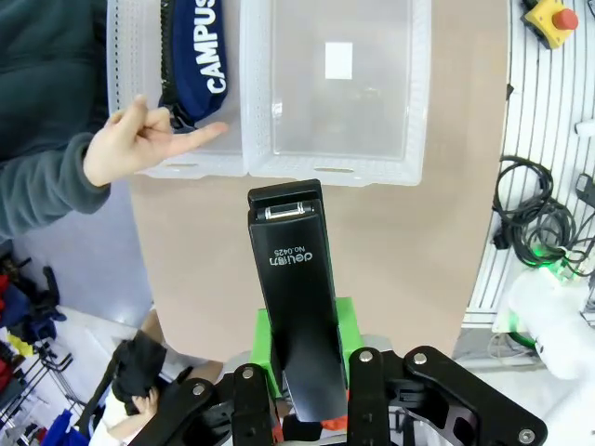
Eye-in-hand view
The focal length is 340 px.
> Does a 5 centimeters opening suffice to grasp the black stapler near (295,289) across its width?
Yes
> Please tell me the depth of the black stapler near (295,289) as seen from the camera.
5.2 inches
